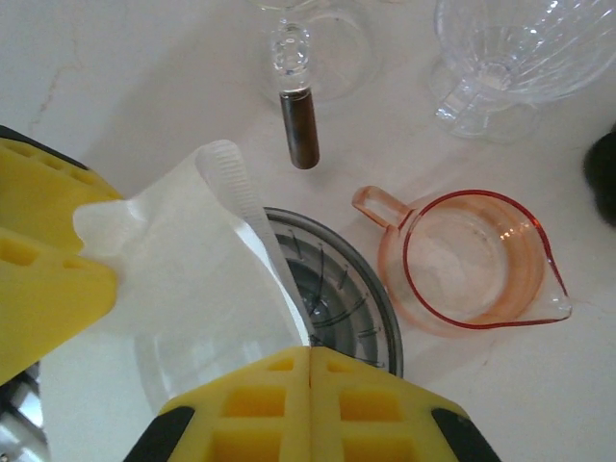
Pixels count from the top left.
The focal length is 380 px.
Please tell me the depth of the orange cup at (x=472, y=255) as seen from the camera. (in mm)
281
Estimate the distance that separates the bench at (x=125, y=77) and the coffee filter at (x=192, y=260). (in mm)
316
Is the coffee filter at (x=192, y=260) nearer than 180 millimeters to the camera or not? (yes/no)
Yes
